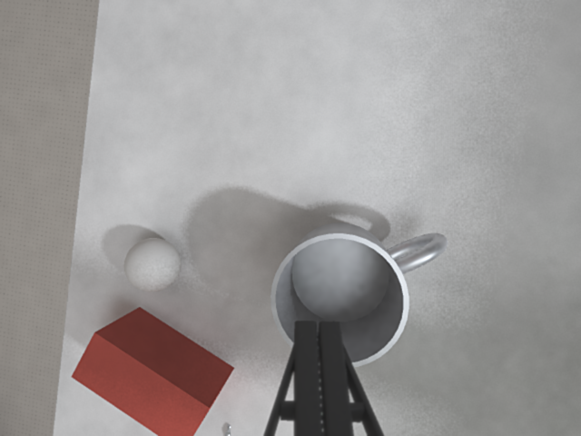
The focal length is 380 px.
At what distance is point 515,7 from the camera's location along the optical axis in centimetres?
27.6

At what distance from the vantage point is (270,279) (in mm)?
315

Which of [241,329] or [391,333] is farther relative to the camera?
[241,329]

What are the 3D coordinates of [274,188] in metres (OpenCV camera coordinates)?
(-0.013, -0.024, 0.310)

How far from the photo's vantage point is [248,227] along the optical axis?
315mm

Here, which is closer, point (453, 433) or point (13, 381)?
point (453, 433)

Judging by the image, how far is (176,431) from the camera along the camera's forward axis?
269 mm

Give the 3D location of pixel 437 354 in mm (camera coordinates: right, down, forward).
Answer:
(115, 108, 301)

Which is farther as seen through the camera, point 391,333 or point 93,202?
point 93,202

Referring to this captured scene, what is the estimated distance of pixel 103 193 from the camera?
331 mm

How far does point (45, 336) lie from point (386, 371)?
124.9 cm

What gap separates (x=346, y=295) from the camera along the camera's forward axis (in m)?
0.303

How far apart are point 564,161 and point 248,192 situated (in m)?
0.238

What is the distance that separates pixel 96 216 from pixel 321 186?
198mm

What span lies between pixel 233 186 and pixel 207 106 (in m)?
0.069

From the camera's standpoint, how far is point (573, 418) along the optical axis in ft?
0.951

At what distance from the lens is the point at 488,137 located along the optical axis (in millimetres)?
285
